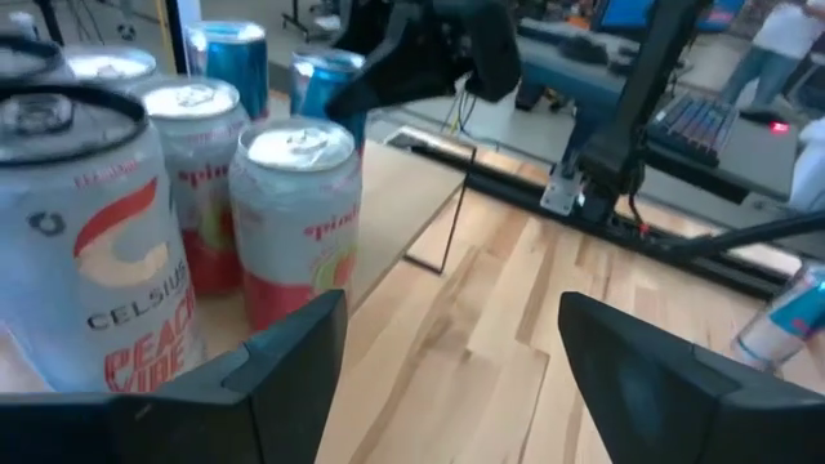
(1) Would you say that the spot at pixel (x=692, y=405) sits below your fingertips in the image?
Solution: yes
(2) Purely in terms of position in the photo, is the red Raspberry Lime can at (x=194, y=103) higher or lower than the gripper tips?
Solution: higher
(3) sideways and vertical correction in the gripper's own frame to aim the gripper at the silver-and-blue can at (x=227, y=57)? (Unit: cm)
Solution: 13.0 cm to the left and 7.2 cm up
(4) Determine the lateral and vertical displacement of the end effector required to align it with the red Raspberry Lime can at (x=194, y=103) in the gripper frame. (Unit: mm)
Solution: 125 mm to the left and 47 mm up
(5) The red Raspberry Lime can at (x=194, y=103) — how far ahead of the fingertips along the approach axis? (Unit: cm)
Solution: about 12.7 cm
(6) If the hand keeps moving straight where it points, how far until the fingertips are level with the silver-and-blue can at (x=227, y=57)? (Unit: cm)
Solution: about 18.7 cm
